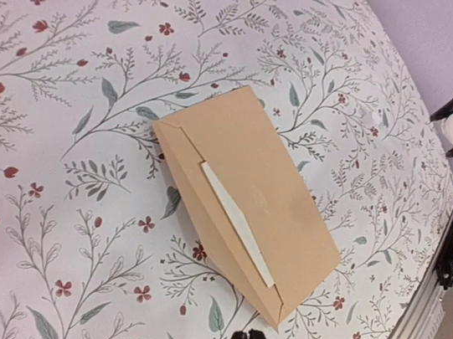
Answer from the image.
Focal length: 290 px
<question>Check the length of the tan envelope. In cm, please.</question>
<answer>21.9</answer>
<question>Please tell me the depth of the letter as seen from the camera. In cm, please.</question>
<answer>25.2</answer>
